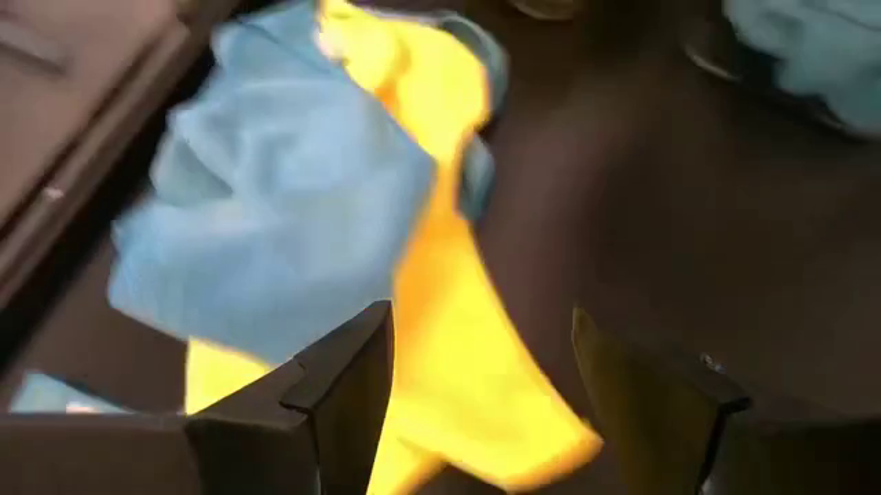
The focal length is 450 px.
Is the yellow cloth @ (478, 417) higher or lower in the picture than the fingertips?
lower
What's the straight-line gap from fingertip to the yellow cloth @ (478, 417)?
12.1cm
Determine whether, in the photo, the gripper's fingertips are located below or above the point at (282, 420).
above
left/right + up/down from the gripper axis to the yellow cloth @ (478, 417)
right by 0.6cm / down by 9.2cm
